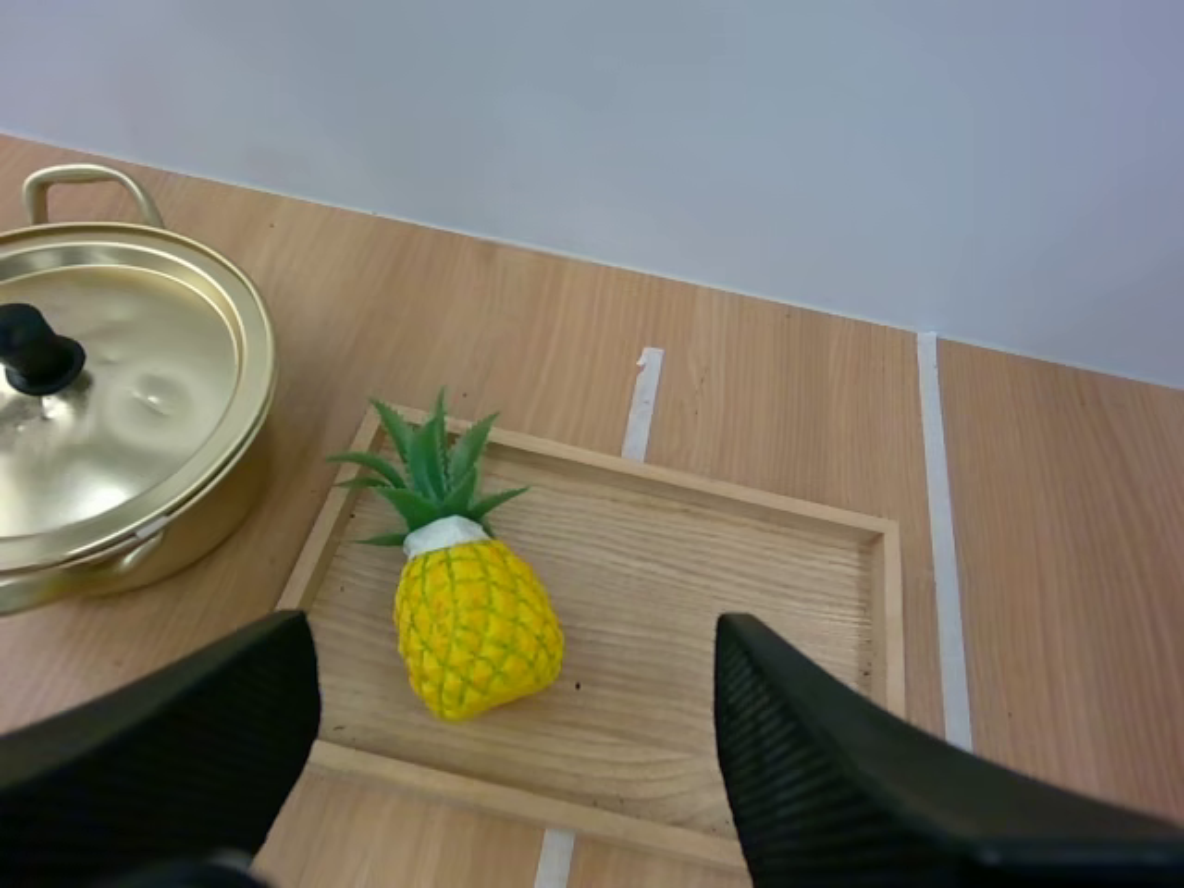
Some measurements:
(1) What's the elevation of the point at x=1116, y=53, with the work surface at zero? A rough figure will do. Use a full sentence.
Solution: The point at x=1116, y=53 is 17 cm above the work surface.
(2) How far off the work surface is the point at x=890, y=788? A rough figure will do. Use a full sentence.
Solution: Relative to the work surface, the height of the point at x=890, y=788 is 25 cm.
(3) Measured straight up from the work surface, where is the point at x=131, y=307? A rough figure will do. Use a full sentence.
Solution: Measured up from the work surface, the point at x=131, y=307 is at 7 cm.
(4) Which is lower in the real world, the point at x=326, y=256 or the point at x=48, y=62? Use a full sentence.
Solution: Of the point at x=326, y=256 and the point at x=48, y=62, the point at x=326, y=256 is lower.
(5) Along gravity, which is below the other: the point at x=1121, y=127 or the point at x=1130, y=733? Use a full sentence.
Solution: Of the point at x=1121, y=127 and the point at x=1130, y=733, the point at x=1130, y=733 is lower.
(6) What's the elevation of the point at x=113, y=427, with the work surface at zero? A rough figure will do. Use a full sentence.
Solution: The point at x=113, y=427 is 7 cm above the work surface.
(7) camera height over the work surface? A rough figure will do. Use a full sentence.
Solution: The lens's height over the work surface is 32 cm.
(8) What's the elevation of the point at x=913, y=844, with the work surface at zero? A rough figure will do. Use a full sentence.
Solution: Measured up from the work surface, the point at x=913, y=844 is at 26 cm.
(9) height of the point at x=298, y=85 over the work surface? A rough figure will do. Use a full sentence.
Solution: Measured up from the work surface, the point at x=298, y=85 is at 8 cm.
